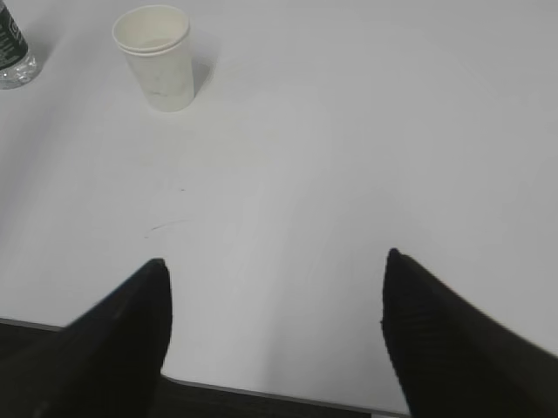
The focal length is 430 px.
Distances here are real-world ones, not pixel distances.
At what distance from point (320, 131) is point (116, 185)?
0.675 ft

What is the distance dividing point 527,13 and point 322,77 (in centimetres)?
29.3

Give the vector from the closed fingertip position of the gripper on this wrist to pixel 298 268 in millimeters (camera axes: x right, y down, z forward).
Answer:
(16, 37, 234)

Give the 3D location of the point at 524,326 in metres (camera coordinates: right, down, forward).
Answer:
(0.186, 0.102, 0.330)

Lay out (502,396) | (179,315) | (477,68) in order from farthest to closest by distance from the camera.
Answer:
(477,68)
(179,315)
(502,396)

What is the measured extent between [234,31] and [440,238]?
345 mm

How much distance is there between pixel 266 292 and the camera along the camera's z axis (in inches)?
13.54

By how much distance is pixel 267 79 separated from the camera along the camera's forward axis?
48.2 centimetres

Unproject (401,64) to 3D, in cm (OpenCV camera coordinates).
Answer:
(13.9, -14.8, 49.6)

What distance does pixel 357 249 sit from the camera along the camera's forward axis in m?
0.365

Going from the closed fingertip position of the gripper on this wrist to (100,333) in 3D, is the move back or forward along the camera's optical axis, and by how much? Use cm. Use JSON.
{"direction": "back", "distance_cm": 4.0}

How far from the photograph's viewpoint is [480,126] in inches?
17.45

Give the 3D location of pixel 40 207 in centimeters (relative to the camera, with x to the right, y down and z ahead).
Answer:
(-21.6, 1.3, 38.7)

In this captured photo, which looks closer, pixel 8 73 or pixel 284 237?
pixel 284 237

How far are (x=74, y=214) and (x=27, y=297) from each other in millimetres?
78

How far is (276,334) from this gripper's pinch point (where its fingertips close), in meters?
0.220

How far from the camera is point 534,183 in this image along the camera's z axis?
0.404 meters

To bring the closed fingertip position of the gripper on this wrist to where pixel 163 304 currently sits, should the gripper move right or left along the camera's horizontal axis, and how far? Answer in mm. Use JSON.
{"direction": "left", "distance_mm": 30}

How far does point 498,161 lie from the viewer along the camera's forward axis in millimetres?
418

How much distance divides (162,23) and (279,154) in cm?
16.8

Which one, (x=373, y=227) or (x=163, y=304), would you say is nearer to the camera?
(x=163, y=304)

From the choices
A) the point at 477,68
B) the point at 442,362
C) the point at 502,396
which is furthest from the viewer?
the point at 477,68

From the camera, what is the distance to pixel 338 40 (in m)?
0.520

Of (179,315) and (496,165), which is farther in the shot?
(496,165)

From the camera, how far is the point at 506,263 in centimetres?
35.9

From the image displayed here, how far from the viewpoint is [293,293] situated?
34.3 cm

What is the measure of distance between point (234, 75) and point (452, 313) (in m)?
0.437
